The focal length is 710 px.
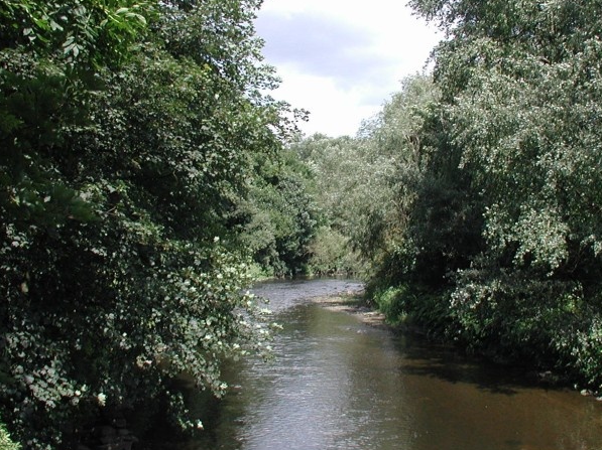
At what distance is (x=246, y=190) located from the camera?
16.5 metres

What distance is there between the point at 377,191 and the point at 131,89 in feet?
70.4

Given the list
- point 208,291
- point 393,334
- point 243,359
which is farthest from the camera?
point 393,334

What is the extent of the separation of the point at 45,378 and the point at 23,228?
5.62 m

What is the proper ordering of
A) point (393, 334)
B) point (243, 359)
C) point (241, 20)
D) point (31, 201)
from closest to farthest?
point (31, 201)
point (241, 20)
point (243, 359)
point (393, 334)

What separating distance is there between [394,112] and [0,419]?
2689 centimetres

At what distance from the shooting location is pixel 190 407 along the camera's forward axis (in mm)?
16263

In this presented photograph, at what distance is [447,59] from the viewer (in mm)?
22080

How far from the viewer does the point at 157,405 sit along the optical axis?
14.8m

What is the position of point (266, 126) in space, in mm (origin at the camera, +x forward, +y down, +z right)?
(13097, -1816, -625)

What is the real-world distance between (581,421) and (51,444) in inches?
424

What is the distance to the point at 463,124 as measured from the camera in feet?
61.6

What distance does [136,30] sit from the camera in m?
6.92

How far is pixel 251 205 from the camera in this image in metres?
34.7

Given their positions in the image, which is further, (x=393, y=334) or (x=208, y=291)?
(x=393, y=334)

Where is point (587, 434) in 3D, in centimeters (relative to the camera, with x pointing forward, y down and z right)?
(1437, 425, 581)

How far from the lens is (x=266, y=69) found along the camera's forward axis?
1463 centimetres

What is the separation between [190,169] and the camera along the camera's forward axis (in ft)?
38.1

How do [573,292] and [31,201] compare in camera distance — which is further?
[573,292]

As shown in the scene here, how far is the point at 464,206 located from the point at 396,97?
471 inches

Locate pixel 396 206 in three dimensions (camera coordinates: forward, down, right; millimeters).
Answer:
(31237, -801, 4220)

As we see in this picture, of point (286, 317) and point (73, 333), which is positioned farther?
point (286, 317)

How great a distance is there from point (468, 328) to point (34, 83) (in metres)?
21.1
